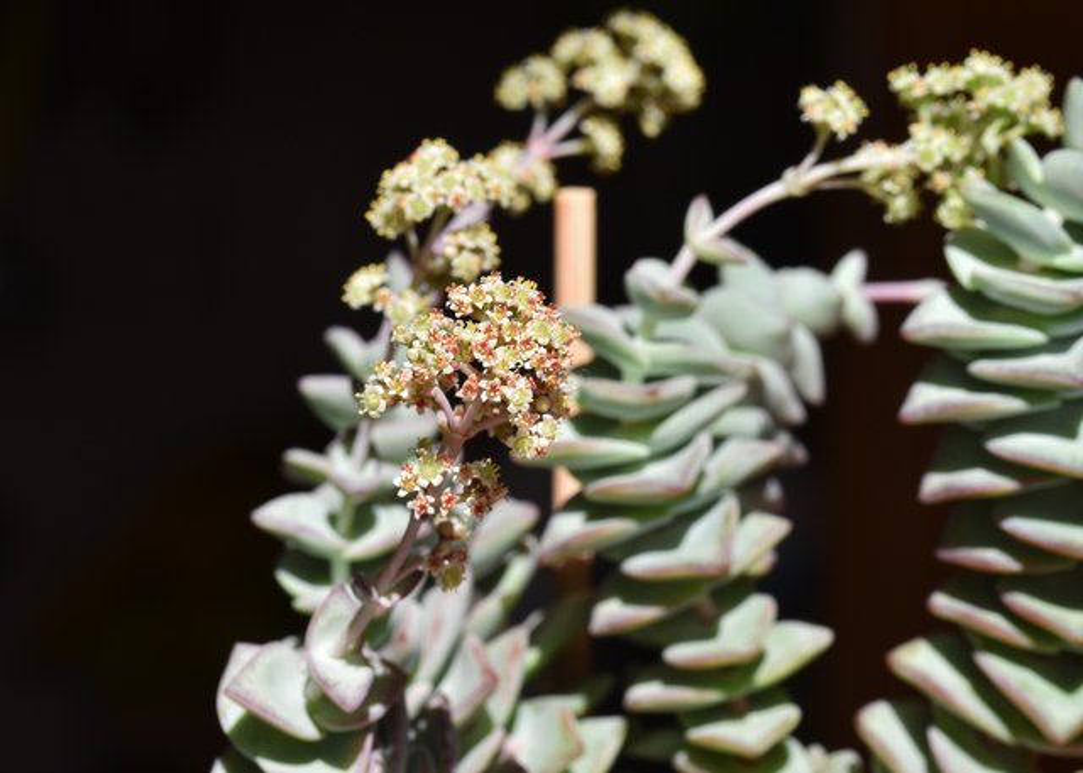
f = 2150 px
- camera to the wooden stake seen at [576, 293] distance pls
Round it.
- approx. 41 cm
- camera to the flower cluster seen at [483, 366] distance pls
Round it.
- approx. 31 cm
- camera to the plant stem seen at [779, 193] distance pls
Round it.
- approx. 36 cm
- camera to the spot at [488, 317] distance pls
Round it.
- approx. 30 cm
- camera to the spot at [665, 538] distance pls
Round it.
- approx. 37 cm
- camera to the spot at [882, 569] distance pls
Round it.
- approx. 53 cm
